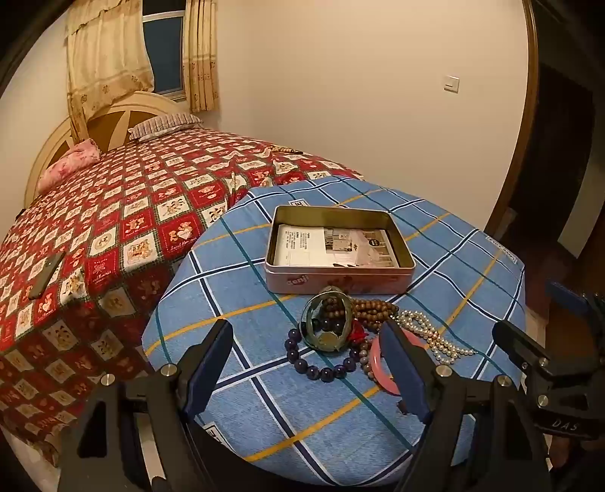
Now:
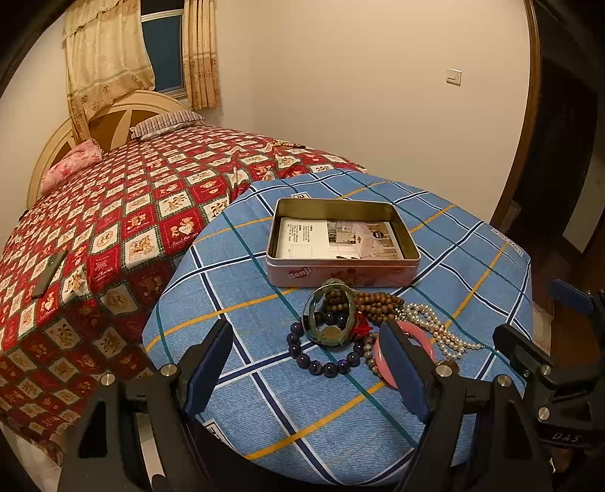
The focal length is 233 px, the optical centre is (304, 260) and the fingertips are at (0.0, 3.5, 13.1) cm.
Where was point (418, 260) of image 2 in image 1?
[413, 268]
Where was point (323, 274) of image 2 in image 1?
[320, 282]
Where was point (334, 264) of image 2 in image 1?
[331, 271]
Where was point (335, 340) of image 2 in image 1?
[332, 345]
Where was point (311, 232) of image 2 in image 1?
[308, 239]
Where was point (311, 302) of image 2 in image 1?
[309, 309]
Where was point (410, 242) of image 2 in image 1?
[405, 250]
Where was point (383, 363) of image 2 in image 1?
[379, 367]
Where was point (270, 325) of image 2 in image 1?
[268, 331]
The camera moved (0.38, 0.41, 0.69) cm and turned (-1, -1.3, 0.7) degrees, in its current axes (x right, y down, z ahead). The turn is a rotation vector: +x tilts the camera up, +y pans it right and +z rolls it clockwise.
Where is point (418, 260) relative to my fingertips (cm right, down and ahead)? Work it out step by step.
In image 1: (413, 268)
Lens distortion: small
Without the rotation = (413, 268) rotated by (1, 1.3, -0.7) degrees = (420, 263)
Parallax in y = 263 - 260 = 3 px, too small to triangulate
Depth by eye: about 26.9 cm
Right of the camera: about 14.4 cm
Down from the camera: about -0.1 cm
Offset = (right, down, depth) - fingertips = (14.4, -0.1, 26.9) - (0.0, 3.5, 13.1) = (14.4, -3.6, 13.8) cm
Between the fingers? no
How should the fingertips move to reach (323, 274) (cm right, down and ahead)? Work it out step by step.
In image 1: (320, 282)
Lens distortion: small
Without the rotation = (320, 282) rotated by (1, 1.3, -0.7) degrees = (326, 278)
Parallax in y = 278 - 274 = 4 px, too small to triangulate
Depth by eye: about 28.2 cm
Right of the camera = (x - centre x) * depth / focal length = (323 - 304) * 28.2 / 233 = 2.3 cm
Down from the camera = (y - centre y) * depth / focal length = (274 - 260) * 28.2 / 233 = 1.7 cm
Offset = (right, down, depth) - fingertips = (2.3, 1.7, 28.2) - (0.0, 3.5, 13.1) = (2.3, -1.8, 15.1) cm
Between the fingers? no
